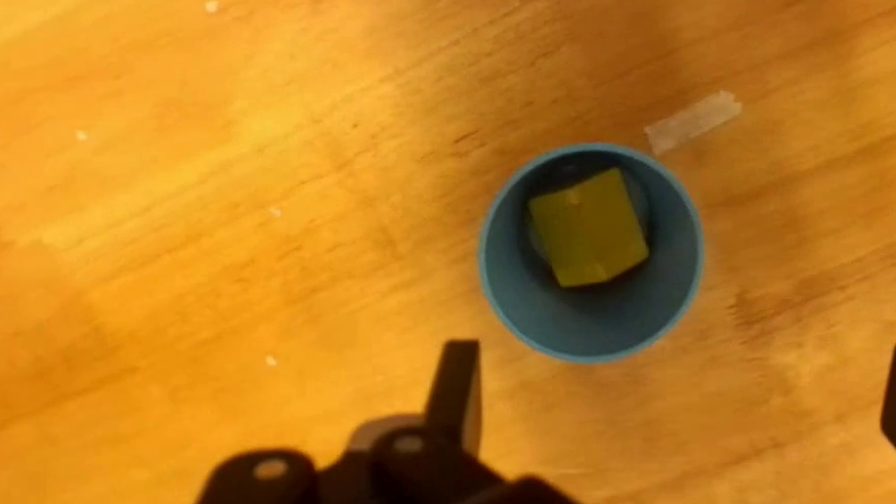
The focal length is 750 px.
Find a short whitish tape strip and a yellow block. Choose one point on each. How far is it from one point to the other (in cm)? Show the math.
Short whitish tape strip: pixel (693, 121), depth ≈ 34.0 cm
Yellow block: pixel (589, 227), depth ≈ 31.0 cm
Offset across the image ≈ 7.1 cm
Depth offset = 34.0 − 31.0 = 3.0 cm
Total distance = √(offset across the image² + depth offset²) = √(7.1² + 3.0²) = 7.7 cm
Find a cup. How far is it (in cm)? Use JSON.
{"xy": [594, 327], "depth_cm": 29.2}
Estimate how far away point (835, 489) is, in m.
0.387
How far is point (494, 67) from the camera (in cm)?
33.6
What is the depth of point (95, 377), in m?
0.385
